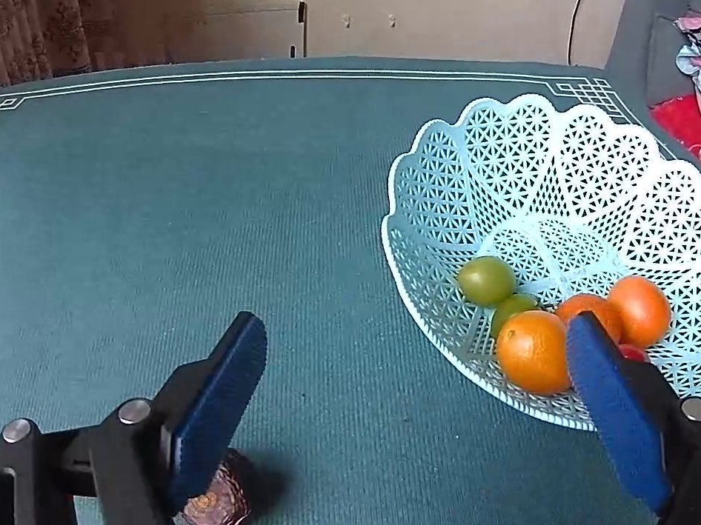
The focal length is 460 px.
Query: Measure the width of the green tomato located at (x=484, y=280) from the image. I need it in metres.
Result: Around 0.028 m.
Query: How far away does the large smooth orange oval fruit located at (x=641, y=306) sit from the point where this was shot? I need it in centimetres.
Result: Around 21.7 cm.
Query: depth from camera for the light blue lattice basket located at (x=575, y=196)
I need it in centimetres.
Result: Around 30.6 cm.
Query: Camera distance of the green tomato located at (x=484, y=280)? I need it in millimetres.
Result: Around 231 mm.
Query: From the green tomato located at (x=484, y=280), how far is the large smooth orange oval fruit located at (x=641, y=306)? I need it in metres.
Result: Around 0.088 m.
